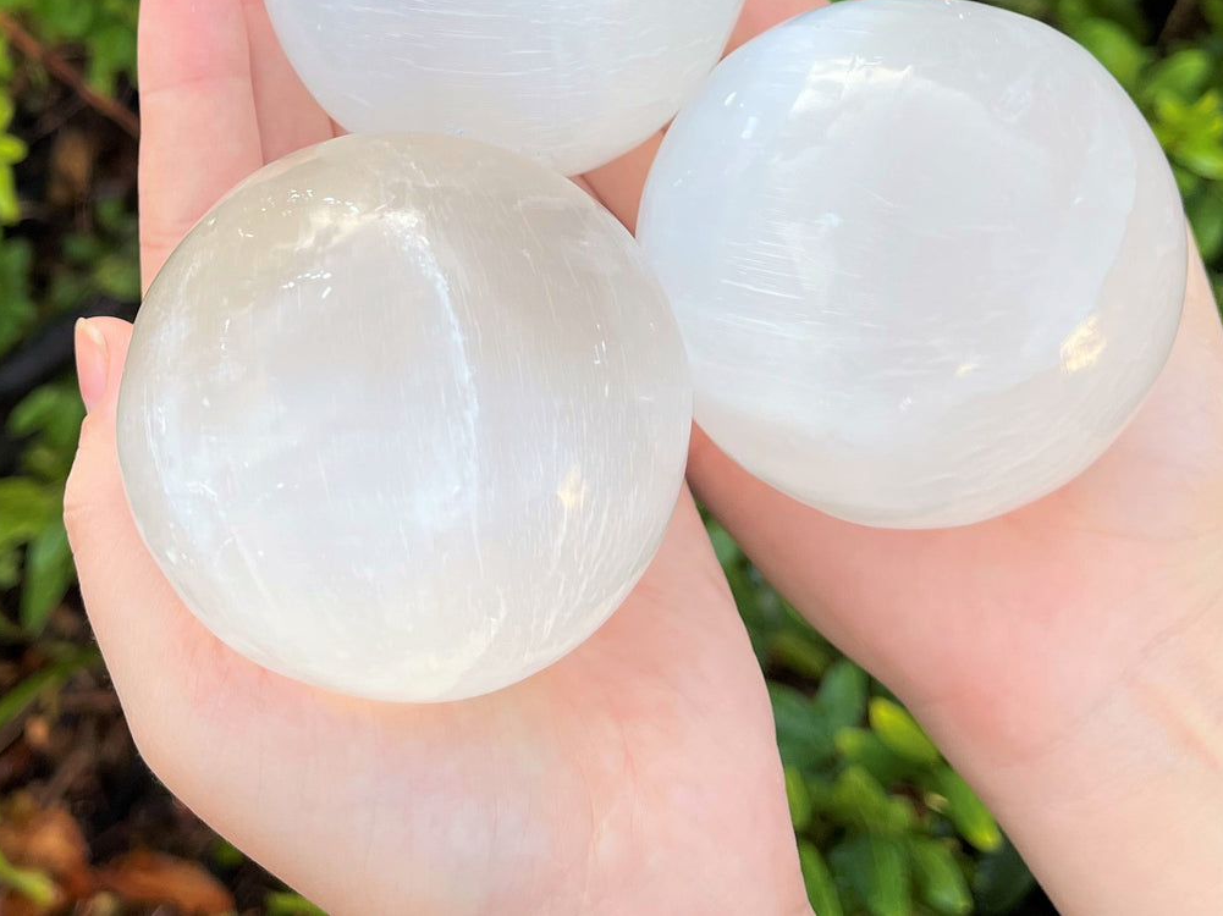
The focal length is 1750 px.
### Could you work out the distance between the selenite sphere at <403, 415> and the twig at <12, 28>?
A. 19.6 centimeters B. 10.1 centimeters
A

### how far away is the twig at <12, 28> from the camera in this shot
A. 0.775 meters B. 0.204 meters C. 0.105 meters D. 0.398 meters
D

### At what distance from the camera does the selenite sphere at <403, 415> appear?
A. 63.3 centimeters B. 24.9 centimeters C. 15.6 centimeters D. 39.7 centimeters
B

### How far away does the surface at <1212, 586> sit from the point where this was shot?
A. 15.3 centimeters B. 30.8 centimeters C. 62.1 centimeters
B

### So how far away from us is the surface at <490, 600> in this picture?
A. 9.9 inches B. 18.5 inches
A

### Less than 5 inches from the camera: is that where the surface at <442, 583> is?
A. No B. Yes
A

